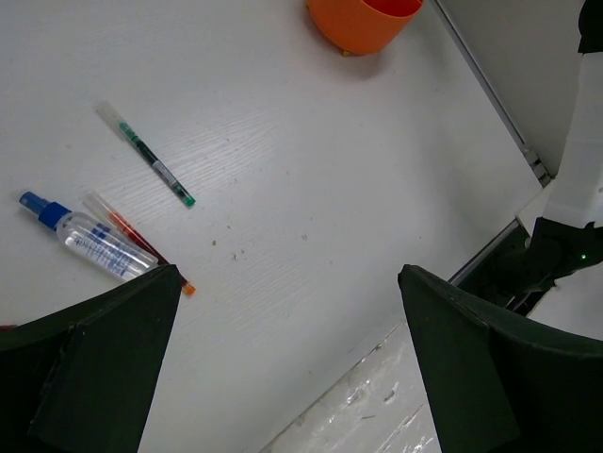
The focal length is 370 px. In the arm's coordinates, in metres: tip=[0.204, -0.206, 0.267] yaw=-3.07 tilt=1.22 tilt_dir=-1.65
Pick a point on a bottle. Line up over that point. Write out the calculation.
Bottle: at (90, 240)
Where the gripper would land: (201, 317)
Offset right in the image: about -0.108 m
Offset up in the image: about 0.063 m
Image right, in the arm's axes = (cos(yaw), sin(yaw)) = (cos(-3.07), sin(-3.07)) = (-0.997, -0.072)
Image up, in the arm's axes = (-sin(yaw), cos(yaw)) = (0.072, -0.997)
Move = offset right * image right + offset up * image up = -0.108 * (-0.997, -0.072) + 0.063 * (0.072, -0.997) = (0.112, -0.055) m
Target = tip + move = (0.204, -0.206) + (0.112, -0.055) = (0.316, -0.261) m
Distance to move = sqrt(0.112^2 + (-0.055)^2) = 0.125 m
Lined up before the move (within 0.02 m)? 0.125 >= 0.02, so no
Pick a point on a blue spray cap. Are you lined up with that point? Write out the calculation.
Blue spray cap: at (49, 212)
Where the gripper would land: (201, 317)
Offset right in the image: about -0.143 m
Offset up in the image: about 0.083 m
Image right, in the arm's axes = (cos(yaw), sin(yaw)) = (cos(-3.07), sin(-3.07)) = (-0.997, -0.072)
Image up, in the arm's axes = (-sin(yaw), cos(yaw)) = (0.072, -0.997)
Move = offset right * image right + offset up * image up = -0.143 * (-0.997, -0.072) + 0.083 * (0.072, -0.997) = (0.149, -0.072) m
Target = tip + move = (0.204, -0.206) + (0.149, -0.072) = (0.353, -0.278) m
Distance to move = sqrt(0.149^2 + (-0.072)^2) = 0.165 m
Lined up (within 0.02 m)? 0.165 >= 0.02, so no
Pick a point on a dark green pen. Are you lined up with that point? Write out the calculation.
Dark green pen: at (105, 110)
Where the gripper would land: (201, 317)
Offset right in the image: about -0.117 m
Offset up in the image: about 0.208 m
Image right, in the arm's axes = (cos(yaw), sin(yaw)) = (cos(-3.07), sin(-3.07)) = (-0.997, -0.072)
Image up, in the arm's axes = (-sin(yaw), cos(yaw)) = (0.072, -0.997)
Move = offset right * image right + offset up * image up = -0.117 * (-0.997, -0.072) + 0.208 * (0.072, -0.997) = (0.132, -0.199) m
Target = tip + move = (0.204, -0.206) + (0.132, -0.199) = (0.336, -0.405) m
Distance to move = sqrt(0.132^2 + (-0.199)^2) = 0.239 m
Lined up (within 0.02 m)? 0.239 >= 0.02, so no
